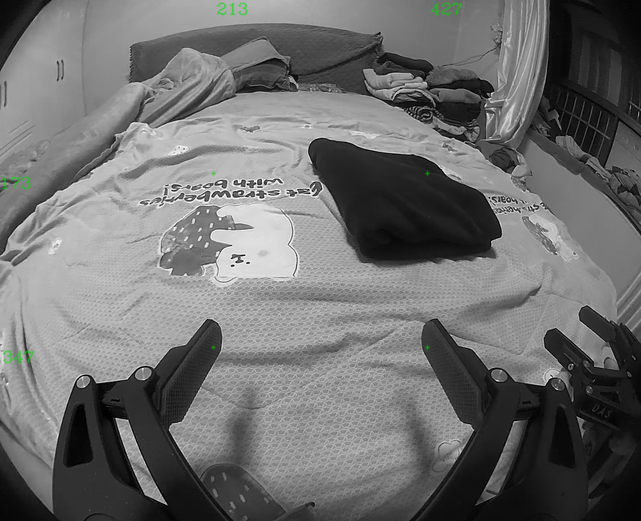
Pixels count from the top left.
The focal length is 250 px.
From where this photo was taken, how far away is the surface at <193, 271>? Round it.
0.2 m.
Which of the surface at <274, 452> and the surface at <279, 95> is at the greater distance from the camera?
The surface at <279, 95>.
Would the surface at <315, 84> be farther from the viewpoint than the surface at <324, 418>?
Yes.
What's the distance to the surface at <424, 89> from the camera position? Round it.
1.4 m.
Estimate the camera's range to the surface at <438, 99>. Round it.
1.4 m.
